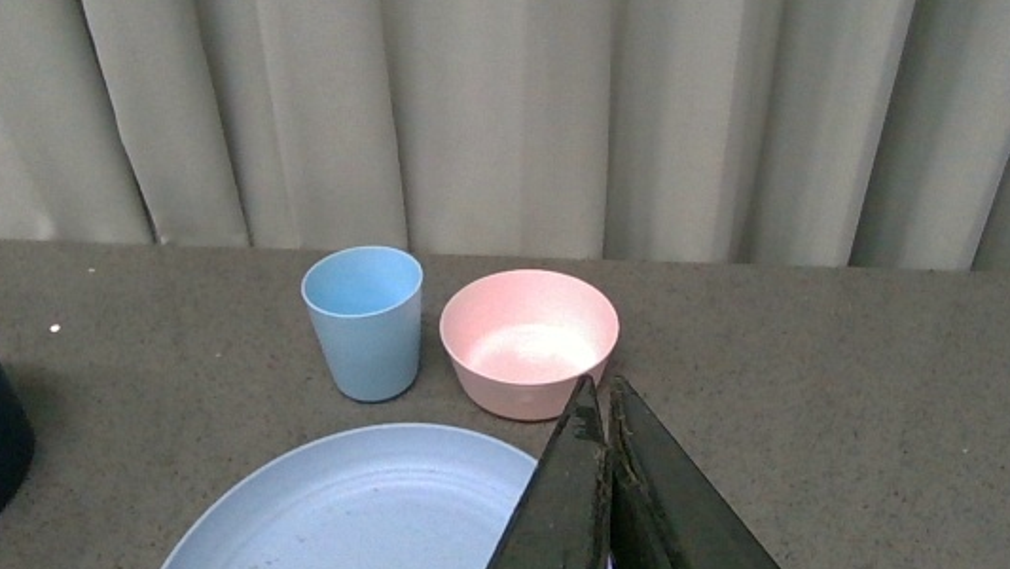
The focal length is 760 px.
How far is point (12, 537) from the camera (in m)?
0.423
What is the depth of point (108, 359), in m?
0.552
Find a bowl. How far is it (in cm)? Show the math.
Position in the image: (522, 330)
Edges: (444, 345), (614, 345)
Size in pixels = 614 − 444 = 170 px
True size ≈ 11.6 cm
Distance from the camera = focal length × true size ÷ size in pixels = 760 × 11.6 ÷ 170 = 51.9 cm
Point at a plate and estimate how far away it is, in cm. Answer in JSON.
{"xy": [349, 549], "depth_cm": 40.1}
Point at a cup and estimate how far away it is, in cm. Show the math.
Position in the image: (360, 293)
Edges: (361, 247), (361, 401)
Size in pixels = 401 − 247 = 154 px
True size ≈ 10.4 cm
Distance from the camera = focal length × true size ÷ size in pixels = 760 × 10.4 ÷ 154 = 51.3 cm
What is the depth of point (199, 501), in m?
0.441
